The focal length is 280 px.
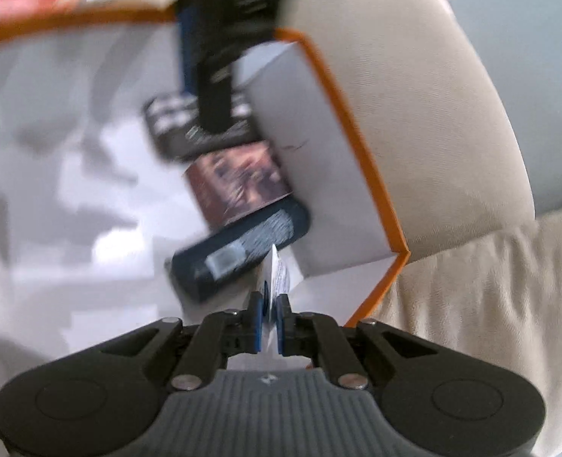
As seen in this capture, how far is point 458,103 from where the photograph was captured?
0.250 m

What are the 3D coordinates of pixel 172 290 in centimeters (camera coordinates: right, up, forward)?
(-7.6, -4.4, 18.3)

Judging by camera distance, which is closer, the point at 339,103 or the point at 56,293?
the point at 56,293

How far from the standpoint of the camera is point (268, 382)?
0.170ft

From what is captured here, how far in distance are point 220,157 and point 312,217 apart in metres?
0.100

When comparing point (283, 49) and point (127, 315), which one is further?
point (283, 49)

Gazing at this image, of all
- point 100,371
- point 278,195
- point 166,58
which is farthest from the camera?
point 278,195

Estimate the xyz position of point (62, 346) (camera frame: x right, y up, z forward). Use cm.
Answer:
(-13.4, -7.2, 12.2)

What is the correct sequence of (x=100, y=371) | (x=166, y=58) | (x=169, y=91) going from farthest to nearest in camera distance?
(x=169, y=91)
(x=166, y=58)
(x=100, y=371)

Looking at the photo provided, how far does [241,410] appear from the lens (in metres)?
0.043

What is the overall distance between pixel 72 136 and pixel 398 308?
0.307 m

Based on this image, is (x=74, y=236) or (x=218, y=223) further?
(x=218, y=223)

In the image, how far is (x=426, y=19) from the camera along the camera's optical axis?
237 millimetres

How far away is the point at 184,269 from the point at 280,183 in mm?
118

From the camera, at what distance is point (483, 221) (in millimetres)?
263

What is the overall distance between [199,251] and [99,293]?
74 millimetres

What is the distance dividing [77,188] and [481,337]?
0.347 metres

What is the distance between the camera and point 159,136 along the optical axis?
0.190 meters

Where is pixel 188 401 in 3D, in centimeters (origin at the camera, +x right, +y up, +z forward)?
(-1.8, -3.3, 4.5)

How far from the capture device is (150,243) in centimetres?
18.2

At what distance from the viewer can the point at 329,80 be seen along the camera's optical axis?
0.202 metres

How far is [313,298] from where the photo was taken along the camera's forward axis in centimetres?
21.1

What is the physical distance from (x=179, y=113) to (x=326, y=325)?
0.620 feet
